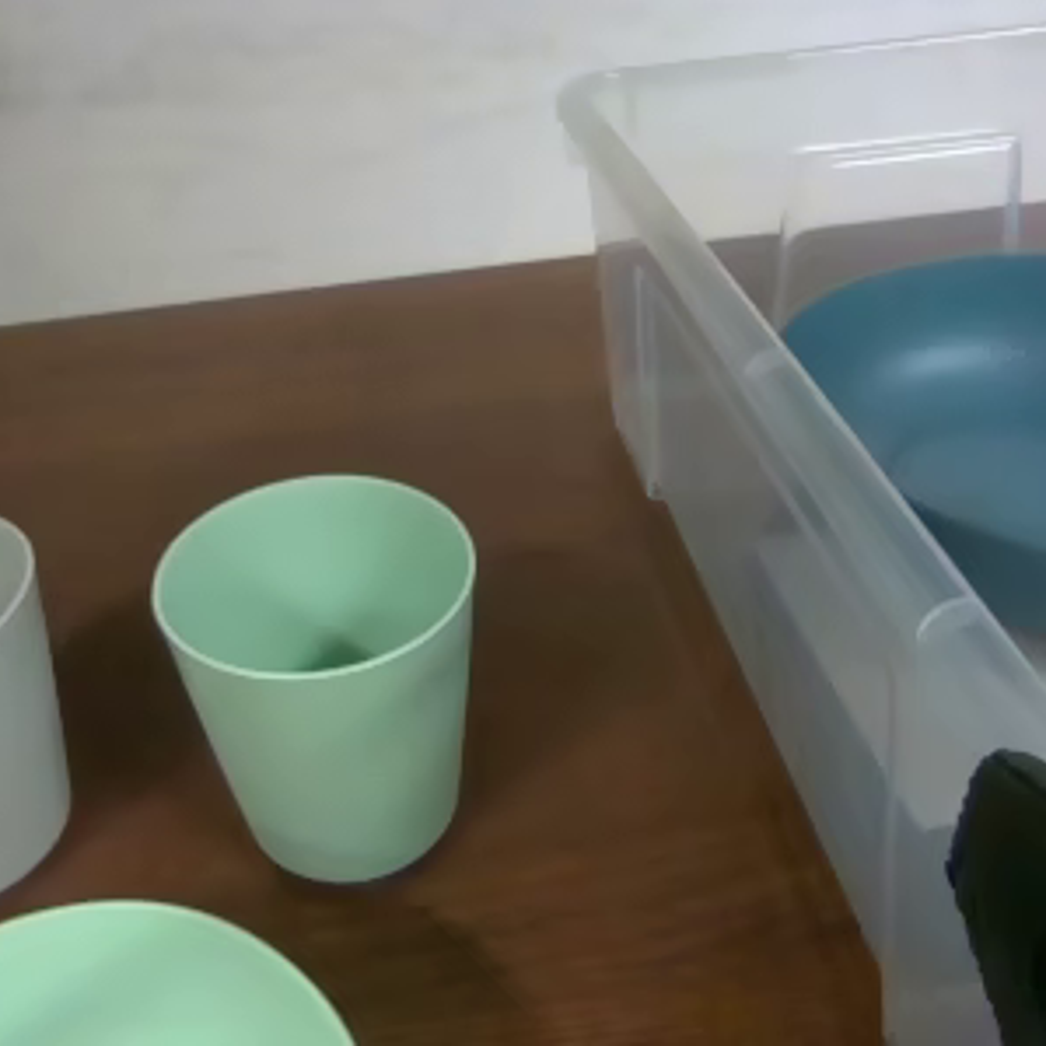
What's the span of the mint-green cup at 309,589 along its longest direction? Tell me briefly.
Roughly 101 millimeters.
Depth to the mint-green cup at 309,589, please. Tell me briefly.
I'd say 315 millimeters.
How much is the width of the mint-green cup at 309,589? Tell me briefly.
It's about 65 millimeters across.
